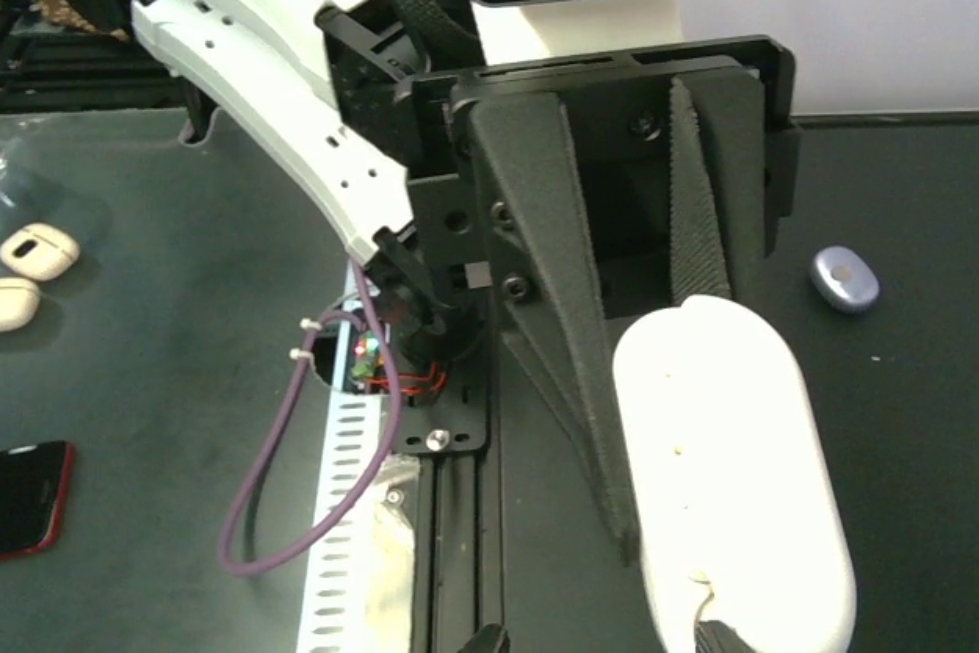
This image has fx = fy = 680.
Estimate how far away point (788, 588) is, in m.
0.101
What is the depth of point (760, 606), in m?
0.101
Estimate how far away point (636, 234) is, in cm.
17.7
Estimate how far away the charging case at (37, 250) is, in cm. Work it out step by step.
Physical size ≈ 5.2 cm
Edge pixels: (18, 231), (60, 273)
Size in the image = √((60 − 18)² + (273 − 231)²) = 59 px
Depth = focal length × physical size ÷ size in the image = 680 × 5.2 ÷ 59 = 59.9 cm
